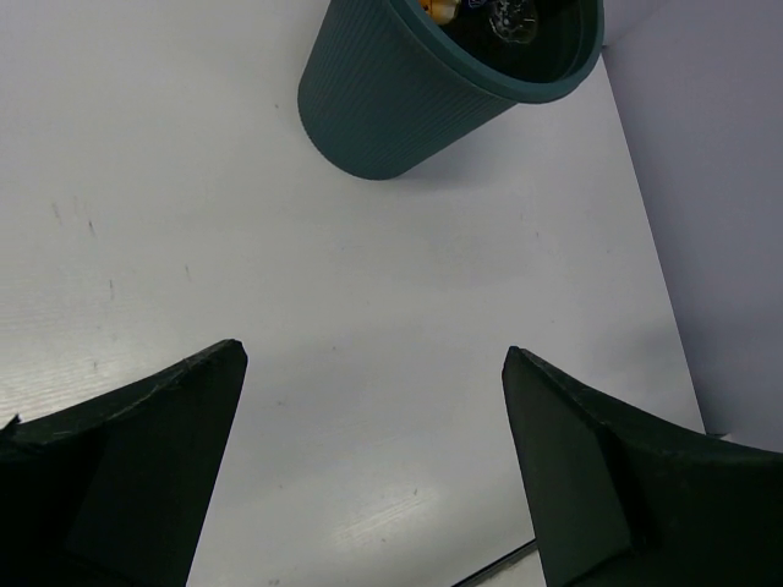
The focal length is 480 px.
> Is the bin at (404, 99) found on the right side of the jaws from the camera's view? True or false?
true
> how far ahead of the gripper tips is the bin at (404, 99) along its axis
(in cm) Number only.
28.7
